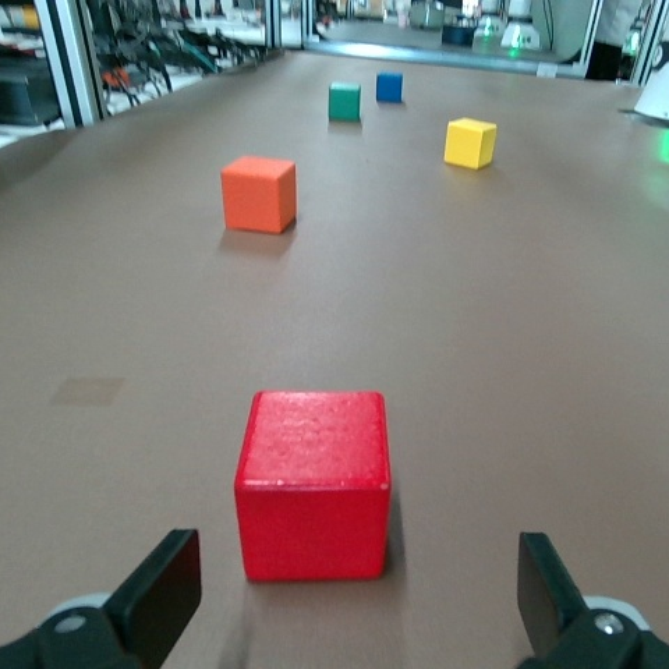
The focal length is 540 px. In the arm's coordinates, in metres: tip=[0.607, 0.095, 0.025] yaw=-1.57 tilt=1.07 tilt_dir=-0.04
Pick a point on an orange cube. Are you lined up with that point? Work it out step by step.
Orange cube: at (258, 184)
Spot straight below the gripper: (359, 609)
Error right in the picture ≈ -0.097 m
Error up in the picture ≈ 0.329 m
Picture right, in the arm's axes = (cos(yaw), sin(yaw)) = (cos(-1.57), sin(-1.57)) = (0.001, -1.000)
Picture up, in the arm's axes = (-sin(yaw), cos(yaw)) = (1.000, 0.001)
Move = error right * picture right + error up * picture up = -0.097 * (0.001, -1.000) + 0.329 * (1.000, 0.001) = (0.329, 0.097) m
Goal = tip + move = (0.607, 0.095) + (0.329, 0.097) = (0.936, 0.192) m
Length of the move = sqrt(0.329^2 + 0.097^2) = 0.343 m
Lined up (within 0.02 m)? 0.343 >= 0.02, so no
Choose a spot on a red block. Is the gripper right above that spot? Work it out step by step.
Red block: at (314, 463)
Spot straight below the gripper: (359, 609)
Error right in the picture ≈ -0.017 m
Error up in the picture ≈ 0.023 m
Picture right, in the arm's axes = (cos(yaw), sin(yaw)) = (cos(-1.57), sin(-1.57)) = (0.001, -1.000)
Picture up, in the arm's axes = (-sin(yaw), cos(yaw)) = (1.000, 0.001)
Move = error right * picture right + error up * picture up = -0.017 * (0.001, -1.000) + 0.023 * (1.000, 0.001) = (0.023, 0.017) m
Goal = tip + move = (0.607, 0.095) + (0.023, 0.017) = (0.630, 0.112) m
Length of the move = sqrt(0.023^2 + 0.017^2) = 0.029 m
Lined up (within 0.02 m)? 0.029 >= 0.02, so no
